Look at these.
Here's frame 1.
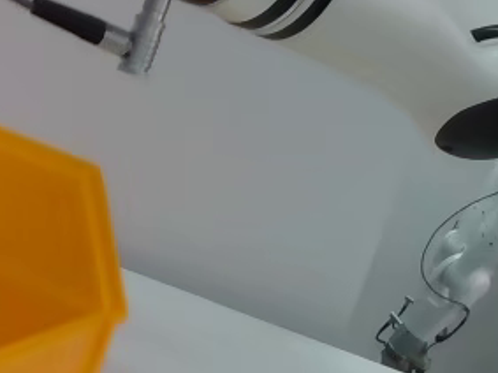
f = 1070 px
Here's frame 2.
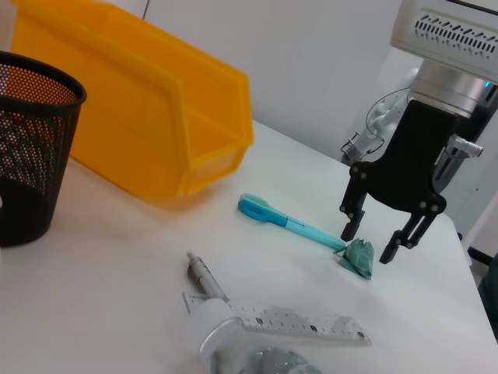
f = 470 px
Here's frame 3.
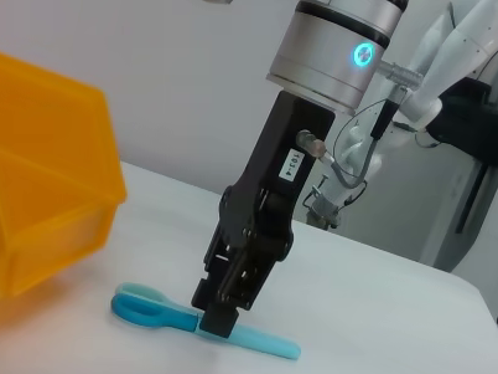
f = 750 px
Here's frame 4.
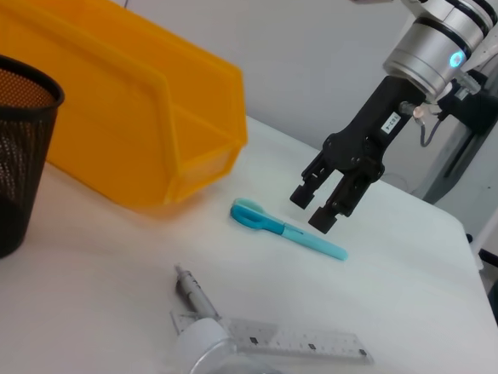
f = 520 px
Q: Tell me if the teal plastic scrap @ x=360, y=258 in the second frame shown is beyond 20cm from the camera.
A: yes
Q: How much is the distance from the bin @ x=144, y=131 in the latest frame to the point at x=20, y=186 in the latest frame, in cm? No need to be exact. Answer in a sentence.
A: Measured in 3D, the distance from the bin @ x=144, y=131 in the latest frame to the point at x=20, y=186 in the latest frame is 11cm.
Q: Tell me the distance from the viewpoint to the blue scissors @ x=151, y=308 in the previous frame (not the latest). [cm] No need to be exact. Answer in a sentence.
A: The blue scissors @ x=151, y=308 in the previous frame (not the latest) has a depth from the camera of 46cm.
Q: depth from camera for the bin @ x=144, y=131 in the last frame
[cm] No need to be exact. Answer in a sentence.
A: Relative to the camera, the bin @ x=144, y=131 in the last frame sits at a depth of 39cm.
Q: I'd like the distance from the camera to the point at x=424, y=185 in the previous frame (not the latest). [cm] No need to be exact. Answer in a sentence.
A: The distance from the camera to the point at x=424, y=185 in the previous frame (not the latest) is 222cm.
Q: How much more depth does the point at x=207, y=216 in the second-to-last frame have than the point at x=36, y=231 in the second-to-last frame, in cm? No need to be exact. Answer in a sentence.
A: The depth offset of the point at x=207, y=216 in the second-to-last frame relative to the point at x=36, y=231 in the second-to-last frame is 31cm.
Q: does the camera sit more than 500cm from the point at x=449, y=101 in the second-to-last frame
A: no
